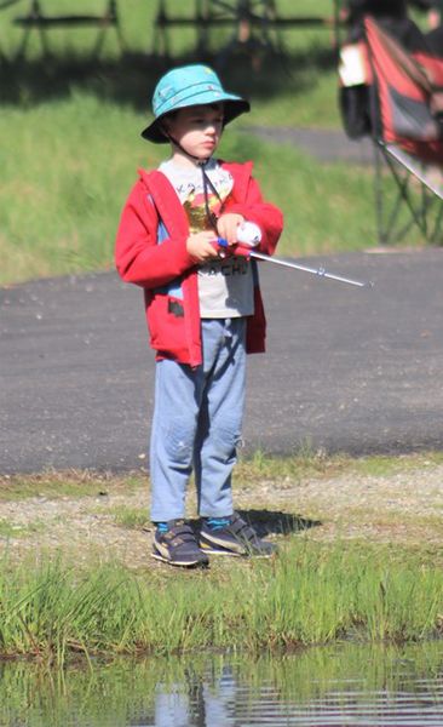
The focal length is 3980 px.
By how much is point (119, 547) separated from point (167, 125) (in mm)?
1492

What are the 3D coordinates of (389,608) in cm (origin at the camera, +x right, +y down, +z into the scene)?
(48, 71, 1147)

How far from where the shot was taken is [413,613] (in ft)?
37.6

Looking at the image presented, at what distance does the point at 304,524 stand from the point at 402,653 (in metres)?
3.52

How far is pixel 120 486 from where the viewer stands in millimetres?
16562

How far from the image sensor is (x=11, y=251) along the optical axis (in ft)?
107

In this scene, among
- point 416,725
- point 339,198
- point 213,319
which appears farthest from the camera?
point 339,198

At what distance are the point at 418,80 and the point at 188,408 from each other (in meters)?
20.1

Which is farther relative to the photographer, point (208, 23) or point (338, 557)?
point (208, 23)

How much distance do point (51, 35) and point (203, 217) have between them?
4095 cm

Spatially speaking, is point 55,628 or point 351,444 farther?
point 351,444

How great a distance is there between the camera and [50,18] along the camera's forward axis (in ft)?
168

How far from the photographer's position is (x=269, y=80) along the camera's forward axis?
170ft

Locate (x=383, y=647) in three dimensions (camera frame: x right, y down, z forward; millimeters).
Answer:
(453, 795, 11141)

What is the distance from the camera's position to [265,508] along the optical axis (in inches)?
603

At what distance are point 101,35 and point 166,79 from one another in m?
40.4

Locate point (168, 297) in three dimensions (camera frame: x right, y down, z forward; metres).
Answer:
(-0.17, -0.21, 12.94)

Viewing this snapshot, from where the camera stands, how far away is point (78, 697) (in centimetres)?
1010

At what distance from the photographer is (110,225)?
3441cm

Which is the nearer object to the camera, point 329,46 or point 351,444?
point 351,444

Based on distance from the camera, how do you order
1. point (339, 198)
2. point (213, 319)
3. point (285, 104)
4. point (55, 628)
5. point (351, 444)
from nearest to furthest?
1. point (55, 628)
2. point (213, 319)
3. point (351, 444)
4. point (339, 198)
5. point (285, 104)

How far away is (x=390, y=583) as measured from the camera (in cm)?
1166

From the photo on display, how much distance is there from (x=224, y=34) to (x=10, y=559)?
43696mm
